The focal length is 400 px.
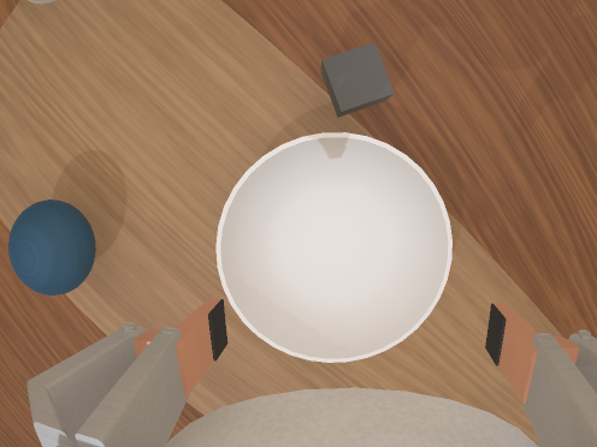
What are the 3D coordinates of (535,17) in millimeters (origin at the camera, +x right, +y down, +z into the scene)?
(179, -163, 241)

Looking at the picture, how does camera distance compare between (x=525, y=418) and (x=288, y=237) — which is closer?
(x=288, y=237)

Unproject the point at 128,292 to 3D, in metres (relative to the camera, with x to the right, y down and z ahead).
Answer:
(-0.132, 0.053, 0.285)

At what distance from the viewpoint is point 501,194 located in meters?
0.265

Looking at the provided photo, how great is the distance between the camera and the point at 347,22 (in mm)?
250

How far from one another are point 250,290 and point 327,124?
12.2 cm

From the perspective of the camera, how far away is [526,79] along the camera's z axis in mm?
250

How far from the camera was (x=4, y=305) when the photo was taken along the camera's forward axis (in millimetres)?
295

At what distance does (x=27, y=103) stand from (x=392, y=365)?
36.1 centimetres

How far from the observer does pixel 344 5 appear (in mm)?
248

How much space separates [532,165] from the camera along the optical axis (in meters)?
0.261

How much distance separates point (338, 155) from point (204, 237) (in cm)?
11.0

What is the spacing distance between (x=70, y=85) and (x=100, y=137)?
5.2 cm

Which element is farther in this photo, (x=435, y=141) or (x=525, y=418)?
(x=525, y=418)

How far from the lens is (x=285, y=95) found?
259mm

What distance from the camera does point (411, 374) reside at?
28.9 cm
